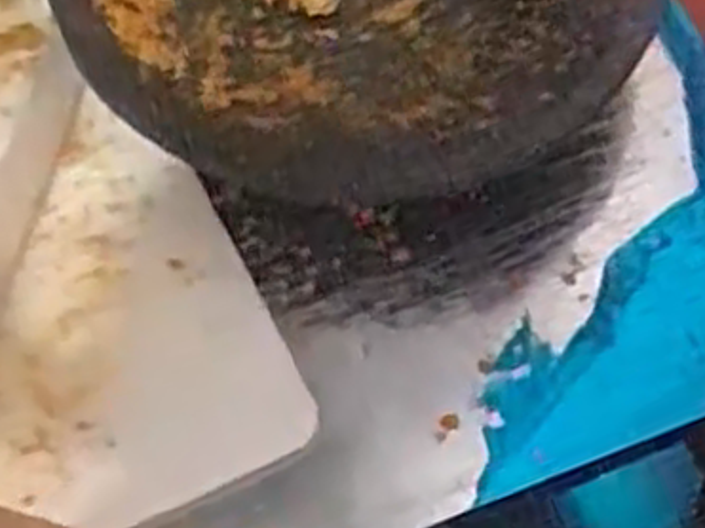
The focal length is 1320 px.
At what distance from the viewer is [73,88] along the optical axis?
744 mm

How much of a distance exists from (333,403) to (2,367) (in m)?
0.165

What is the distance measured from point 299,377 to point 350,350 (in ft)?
0.155

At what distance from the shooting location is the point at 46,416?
651mm

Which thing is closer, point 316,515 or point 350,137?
point 316,515

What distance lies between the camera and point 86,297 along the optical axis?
684mm

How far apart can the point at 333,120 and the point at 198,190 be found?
3.20 inches

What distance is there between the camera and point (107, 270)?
69.4cm

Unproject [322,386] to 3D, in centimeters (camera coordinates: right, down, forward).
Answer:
(-1.5, 6.1, 67.2)

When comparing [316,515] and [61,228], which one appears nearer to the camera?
[316,515]

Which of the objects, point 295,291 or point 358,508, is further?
point 295,291

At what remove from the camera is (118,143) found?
724mm

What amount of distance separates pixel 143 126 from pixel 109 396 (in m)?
0.142

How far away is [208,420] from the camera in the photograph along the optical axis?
2.128 feet

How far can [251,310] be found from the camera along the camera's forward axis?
2.184ft

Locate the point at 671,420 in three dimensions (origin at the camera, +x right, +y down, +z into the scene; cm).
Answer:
(16.0, 7.8, 66.9)

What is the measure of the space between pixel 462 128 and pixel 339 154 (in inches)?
2.66

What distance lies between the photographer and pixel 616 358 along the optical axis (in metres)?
0.677

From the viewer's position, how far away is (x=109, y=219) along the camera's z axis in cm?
70.6

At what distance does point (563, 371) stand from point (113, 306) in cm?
23.2

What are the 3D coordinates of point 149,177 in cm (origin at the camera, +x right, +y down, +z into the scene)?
(-10.9, -4.7, 71.0)
